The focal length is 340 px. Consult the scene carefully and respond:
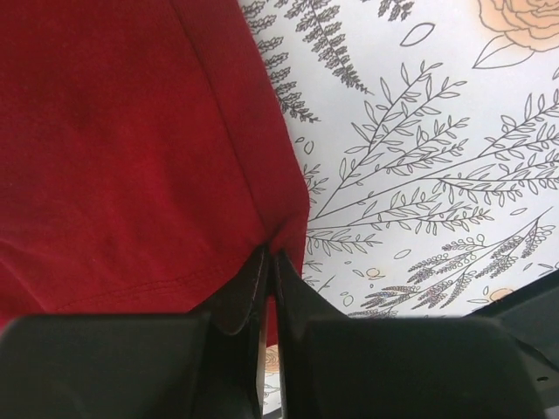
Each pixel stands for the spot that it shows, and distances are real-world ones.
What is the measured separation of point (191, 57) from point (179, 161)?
0.03 m

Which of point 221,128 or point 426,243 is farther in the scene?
point 426,243

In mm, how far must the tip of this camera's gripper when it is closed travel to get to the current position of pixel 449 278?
86

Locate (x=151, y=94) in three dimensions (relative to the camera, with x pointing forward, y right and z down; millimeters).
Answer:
(102, -36, -35)

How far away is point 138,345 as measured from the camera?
31 millimetres

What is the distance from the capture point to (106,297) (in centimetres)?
15.9

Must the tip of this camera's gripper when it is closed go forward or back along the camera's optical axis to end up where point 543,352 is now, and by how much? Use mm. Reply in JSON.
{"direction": "forward", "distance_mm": 52}

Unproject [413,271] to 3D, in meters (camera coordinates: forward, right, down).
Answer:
(0.158, 0.065, 0.027)

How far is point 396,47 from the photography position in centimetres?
9.8

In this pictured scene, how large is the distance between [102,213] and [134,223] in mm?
12

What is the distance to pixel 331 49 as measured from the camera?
0.326ft

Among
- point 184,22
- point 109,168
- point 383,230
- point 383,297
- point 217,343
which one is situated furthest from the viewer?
point 383,297

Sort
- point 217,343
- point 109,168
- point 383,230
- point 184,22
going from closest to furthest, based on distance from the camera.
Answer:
point 217,343 → point 184,22 → point 109,168 → point 383,230

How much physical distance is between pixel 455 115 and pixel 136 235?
0.405ft

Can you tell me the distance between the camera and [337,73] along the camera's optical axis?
0.10 metres

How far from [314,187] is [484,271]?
0.308 feet

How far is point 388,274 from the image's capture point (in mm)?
160

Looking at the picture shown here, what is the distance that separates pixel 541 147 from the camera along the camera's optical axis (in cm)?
11.6

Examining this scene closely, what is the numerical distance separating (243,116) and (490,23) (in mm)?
74

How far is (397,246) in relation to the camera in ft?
0.49

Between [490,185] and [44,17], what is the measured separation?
15.2 cm

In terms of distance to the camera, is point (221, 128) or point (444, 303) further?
point (444, 303)

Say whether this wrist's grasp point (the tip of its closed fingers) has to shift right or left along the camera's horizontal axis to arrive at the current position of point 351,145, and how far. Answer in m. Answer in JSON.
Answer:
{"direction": "right", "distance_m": 0.029}

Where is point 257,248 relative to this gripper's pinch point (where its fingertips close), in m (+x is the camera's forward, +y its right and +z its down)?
(-0.012, -0.005, -0.004)

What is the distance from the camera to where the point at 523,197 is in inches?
5.12

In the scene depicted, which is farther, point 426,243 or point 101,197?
point 426,243

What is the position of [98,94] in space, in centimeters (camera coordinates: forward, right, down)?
(10.1, -5.2, -3.5)
